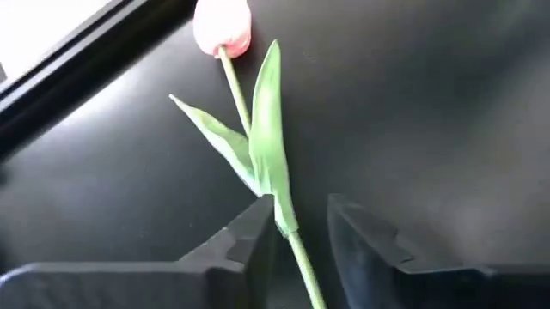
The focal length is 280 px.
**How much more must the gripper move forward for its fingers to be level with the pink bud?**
8.1 cm along the approach axis.

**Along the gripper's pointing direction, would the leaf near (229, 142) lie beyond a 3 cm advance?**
Yes.

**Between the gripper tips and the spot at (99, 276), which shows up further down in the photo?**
The spot at (99, 276) is further down in the photo.

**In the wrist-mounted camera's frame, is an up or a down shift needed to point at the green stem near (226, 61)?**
Up, as the camera sees it.

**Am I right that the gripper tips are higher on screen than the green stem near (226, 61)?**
No.

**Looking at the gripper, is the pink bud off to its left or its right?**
My answer: left.

